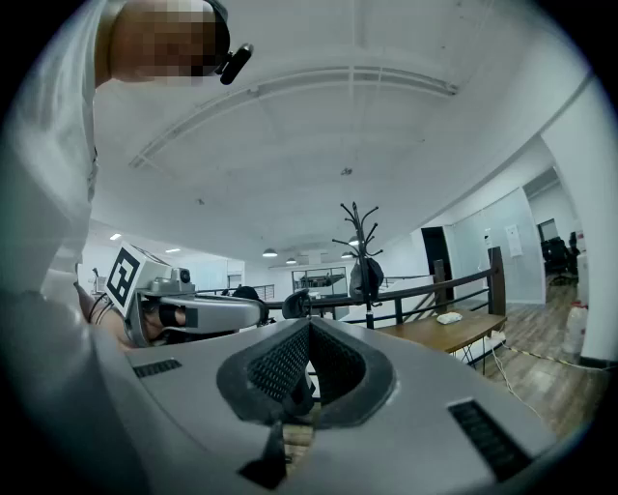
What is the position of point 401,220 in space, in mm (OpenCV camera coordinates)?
(2556, -719, 3692)

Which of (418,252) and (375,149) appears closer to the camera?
(375,149)

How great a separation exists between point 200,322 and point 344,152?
3363mm

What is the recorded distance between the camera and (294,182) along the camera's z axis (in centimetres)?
343.9

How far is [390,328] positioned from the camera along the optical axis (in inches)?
42.61

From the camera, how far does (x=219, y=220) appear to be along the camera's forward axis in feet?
13.719

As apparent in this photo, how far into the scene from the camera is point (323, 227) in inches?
234.13

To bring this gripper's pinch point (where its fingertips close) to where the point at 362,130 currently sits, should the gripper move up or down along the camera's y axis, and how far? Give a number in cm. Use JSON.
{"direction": "up", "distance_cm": 216.9}

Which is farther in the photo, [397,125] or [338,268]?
[338,268]

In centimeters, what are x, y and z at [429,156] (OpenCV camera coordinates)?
(228.2, -173.2, 207.7)

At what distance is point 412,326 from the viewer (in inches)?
39.34

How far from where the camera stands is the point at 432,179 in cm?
219.1

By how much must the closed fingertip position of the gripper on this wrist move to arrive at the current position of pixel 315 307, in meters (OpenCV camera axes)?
(0.058, 0.539, 1.244)

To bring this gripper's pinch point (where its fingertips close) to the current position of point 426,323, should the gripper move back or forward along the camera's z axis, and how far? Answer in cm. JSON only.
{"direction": "forward", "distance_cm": 86.6}

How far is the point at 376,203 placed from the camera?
180.67 inches

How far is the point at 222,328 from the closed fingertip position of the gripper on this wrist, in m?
0.083

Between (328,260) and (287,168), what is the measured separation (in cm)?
577.1

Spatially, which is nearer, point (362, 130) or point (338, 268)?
point (362, 130)

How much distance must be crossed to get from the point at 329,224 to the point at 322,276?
315.8 cm

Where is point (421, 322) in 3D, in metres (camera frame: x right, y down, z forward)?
(0.980, 0.667, 1.020)

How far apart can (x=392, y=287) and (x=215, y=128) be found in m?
4.377

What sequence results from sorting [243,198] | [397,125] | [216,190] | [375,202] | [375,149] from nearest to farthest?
[397,125] < [375,149] < [216,190] < [243,198] < [375,202]

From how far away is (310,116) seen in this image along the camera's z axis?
6.292ft

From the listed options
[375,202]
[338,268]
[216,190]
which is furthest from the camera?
[338,268]

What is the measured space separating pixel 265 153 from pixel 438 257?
17.903 feet

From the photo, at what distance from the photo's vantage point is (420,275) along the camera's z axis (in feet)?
11.437

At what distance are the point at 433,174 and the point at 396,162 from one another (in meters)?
1.033
